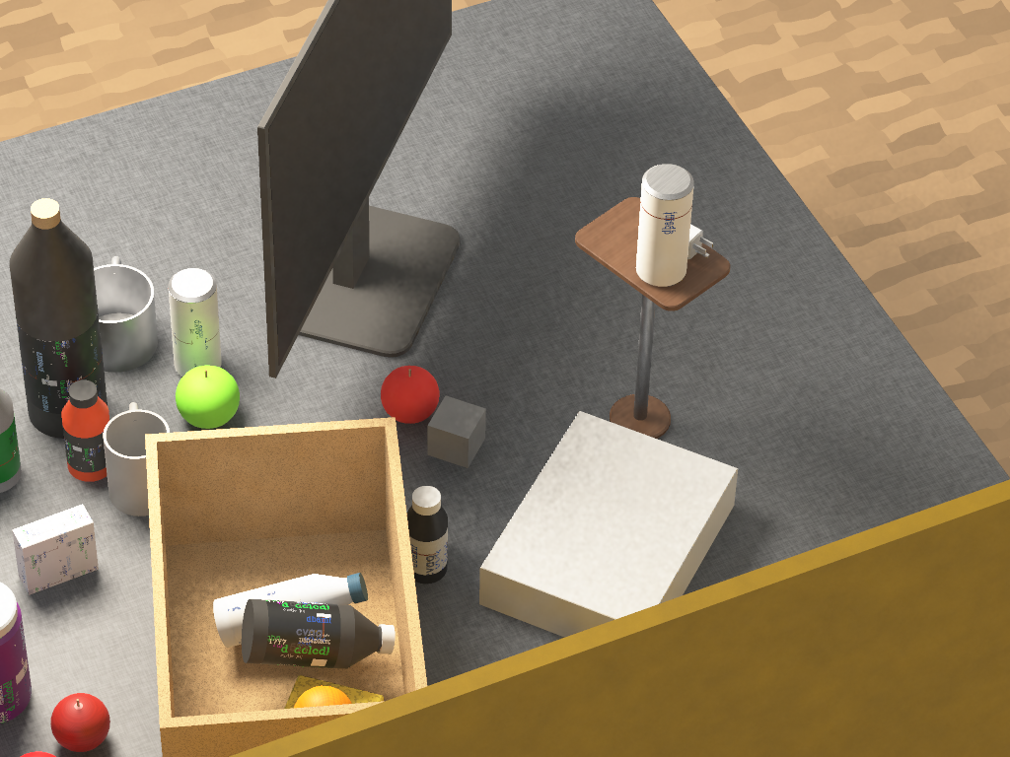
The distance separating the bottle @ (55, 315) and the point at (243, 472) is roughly 0.26 meters.
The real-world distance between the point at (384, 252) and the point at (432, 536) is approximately 0.50 meters.
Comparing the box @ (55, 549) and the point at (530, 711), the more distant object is the box @ (55, 549).
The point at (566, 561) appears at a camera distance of 3.44 meters.
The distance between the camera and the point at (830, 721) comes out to 3.06 meters.
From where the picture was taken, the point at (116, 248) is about 3.83 meters away.
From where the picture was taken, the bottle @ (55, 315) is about 3.49 meters away.
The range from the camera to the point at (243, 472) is 3.45 meters.
